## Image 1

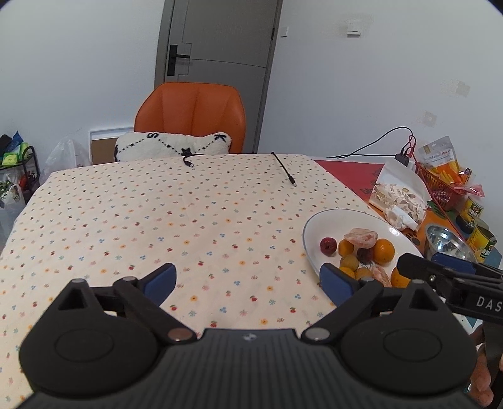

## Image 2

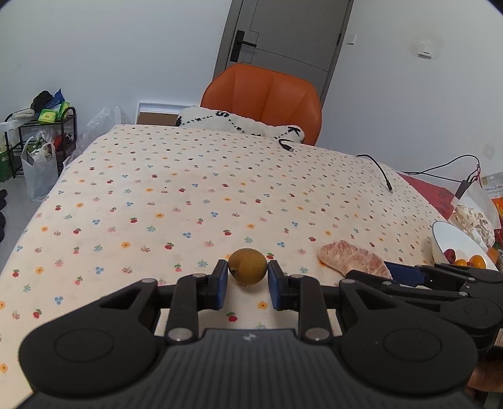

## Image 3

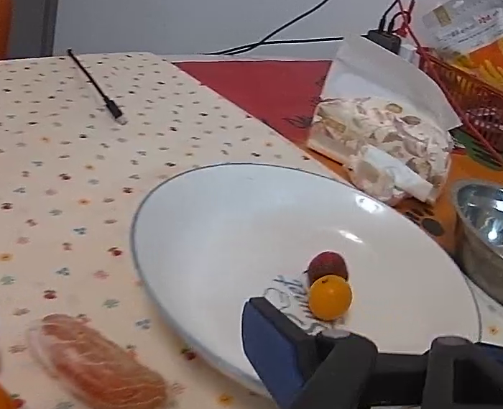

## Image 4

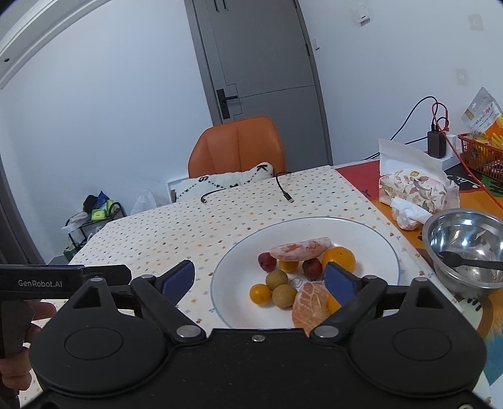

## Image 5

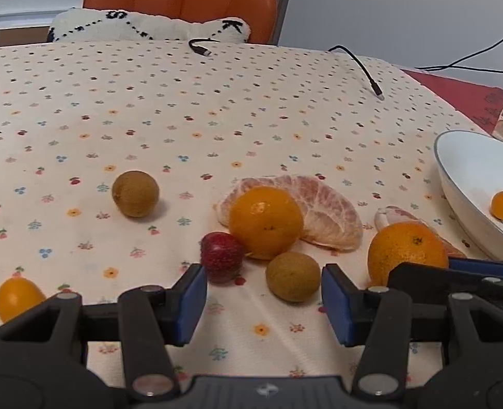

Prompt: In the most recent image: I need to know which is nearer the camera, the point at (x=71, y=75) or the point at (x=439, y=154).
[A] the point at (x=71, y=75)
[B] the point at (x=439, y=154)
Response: B

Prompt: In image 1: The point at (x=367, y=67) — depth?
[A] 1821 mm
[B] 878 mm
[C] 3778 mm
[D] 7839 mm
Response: B

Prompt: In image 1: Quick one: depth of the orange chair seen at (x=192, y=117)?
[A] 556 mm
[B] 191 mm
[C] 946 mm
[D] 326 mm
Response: C

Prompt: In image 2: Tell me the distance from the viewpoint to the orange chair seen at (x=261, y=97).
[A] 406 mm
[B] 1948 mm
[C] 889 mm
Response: C

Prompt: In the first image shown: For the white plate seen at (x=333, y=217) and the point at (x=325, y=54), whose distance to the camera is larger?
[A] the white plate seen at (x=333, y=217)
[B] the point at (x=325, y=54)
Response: B

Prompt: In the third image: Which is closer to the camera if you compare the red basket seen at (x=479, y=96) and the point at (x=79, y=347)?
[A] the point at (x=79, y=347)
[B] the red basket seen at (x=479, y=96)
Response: A

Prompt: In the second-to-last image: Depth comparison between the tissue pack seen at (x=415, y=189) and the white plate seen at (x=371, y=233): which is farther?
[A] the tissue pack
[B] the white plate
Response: A

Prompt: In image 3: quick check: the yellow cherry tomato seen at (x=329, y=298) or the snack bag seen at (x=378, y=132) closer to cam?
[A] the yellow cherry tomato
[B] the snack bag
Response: A

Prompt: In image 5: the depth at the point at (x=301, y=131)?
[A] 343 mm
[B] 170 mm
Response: A

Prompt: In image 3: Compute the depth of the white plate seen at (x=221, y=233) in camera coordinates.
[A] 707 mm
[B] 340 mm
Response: B

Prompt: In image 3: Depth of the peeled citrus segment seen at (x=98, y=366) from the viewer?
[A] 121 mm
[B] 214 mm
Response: B

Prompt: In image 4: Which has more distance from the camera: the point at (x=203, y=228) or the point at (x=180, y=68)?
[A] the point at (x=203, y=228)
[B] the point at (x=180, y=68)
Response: B

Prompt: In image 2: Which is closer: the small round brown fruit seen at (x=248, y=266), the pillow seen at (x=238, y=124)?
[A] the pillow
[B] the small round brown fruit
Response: B

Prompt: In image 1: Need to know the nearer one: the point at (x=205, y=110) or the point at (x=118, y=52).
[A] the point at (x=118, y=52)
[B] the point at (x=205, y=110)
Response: B

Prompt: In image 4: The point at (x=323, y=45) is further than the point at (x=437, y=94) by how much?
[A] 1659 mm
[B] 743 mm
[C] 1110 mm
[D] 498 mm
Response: B

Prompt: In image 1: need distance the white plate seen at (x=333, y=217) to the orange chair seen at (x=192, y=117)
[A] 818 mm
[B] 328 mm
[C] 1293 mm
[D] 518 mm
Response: A

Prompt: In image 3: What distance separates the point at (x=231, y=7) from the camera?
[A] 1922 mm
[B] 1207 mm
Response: B

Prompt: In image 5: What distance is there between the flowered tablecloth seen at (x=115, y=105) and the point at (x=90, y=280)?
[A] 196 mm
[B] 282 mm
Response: A

